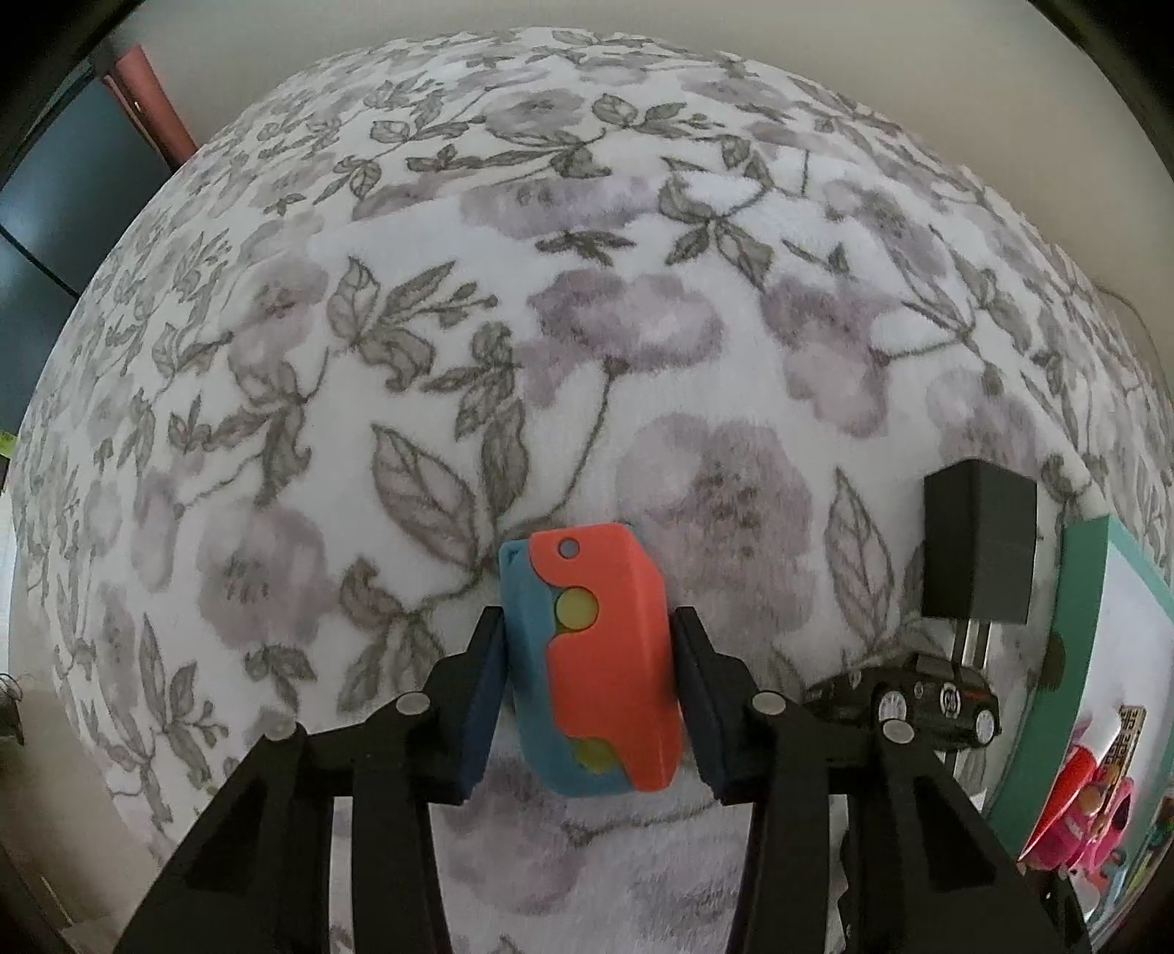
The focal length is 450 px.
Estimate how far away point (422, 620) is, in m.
0.13
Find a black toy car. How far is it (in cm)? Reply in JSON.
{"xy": [947, 700], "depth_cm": 8.6}
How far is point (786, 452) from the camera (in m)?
0.14
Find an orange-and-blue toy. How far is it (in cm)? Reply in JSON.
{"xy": [588, 650], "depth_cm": 10.3}
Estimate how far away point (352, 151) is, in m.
0.20
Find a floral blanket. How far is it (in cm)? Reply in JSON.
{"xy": [467, 293], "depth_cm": 15.5}
